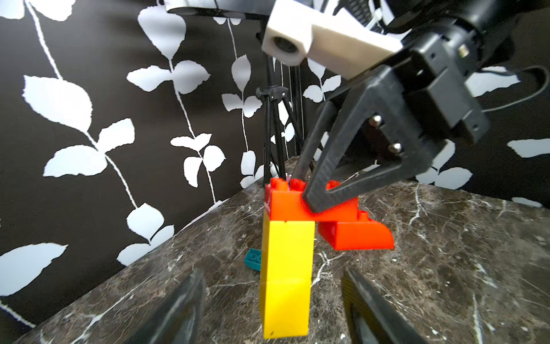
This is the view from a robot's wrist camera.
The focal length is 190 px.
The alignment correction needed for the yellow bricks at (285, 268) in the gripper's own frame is 1.0 cm to the right and 2.8 cm down.
